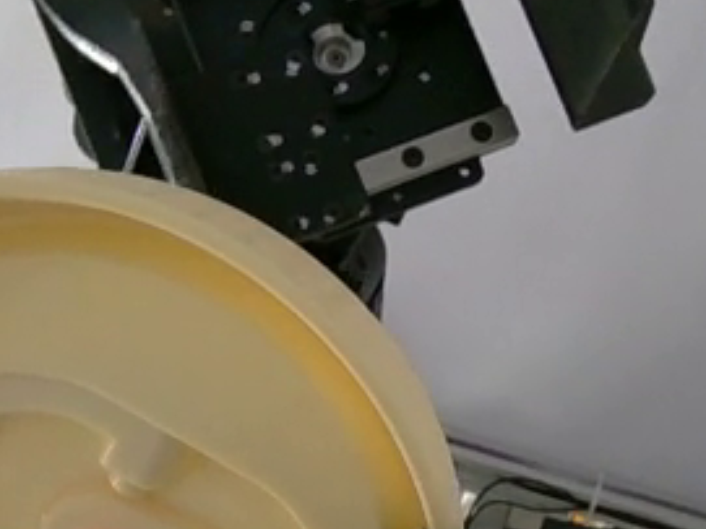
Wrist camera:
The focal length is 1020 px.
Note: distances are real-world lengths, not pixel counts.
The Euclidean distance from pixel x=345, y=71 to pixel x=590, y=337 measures 51.8 centimeters.
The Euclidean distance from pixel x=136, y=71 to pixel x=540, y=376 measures 61.2 centimeters.
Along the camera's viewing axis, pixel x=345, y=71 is 28.7 centimeters out.
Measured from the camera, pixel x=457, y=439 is 85.7 centimeters away.
